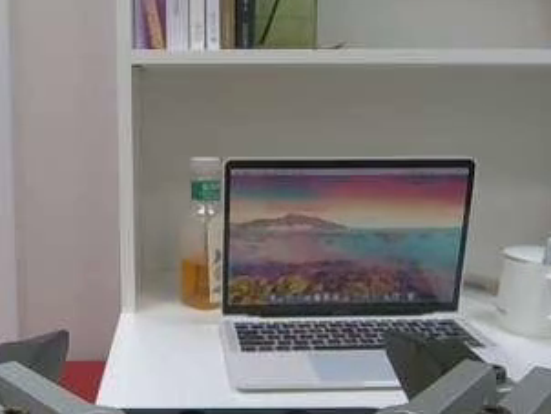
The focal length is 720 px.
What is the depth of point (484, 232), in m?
1.192
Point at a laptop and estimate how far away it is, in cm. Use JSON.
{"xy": [340, 270], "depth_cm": 88.4}
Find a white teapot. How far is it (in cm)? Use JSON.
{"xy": [540, 290], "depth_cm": 83.5}
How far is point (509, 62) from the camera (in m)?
0.921
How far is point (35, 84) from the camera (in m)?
1.164
